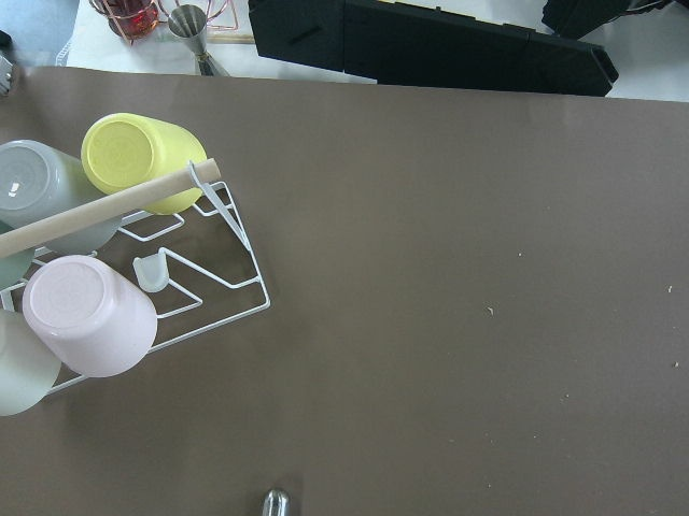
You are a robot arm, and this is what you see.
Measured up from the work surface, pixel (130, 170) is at 16 cm.
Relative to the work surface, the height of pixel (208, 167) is 17 cm.
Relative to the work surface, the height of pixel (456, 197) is 0 cm.
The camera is 47 cm above the work surface.
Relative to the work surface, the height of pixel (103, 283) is 16 cm.
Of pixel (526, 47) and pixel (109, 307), pixel (109, 307) is higher.
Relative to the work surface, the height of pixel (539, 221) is 0 cm.
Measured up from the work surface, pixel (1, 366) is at 13 cm.
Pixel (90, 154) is 16 cm above the work surface.
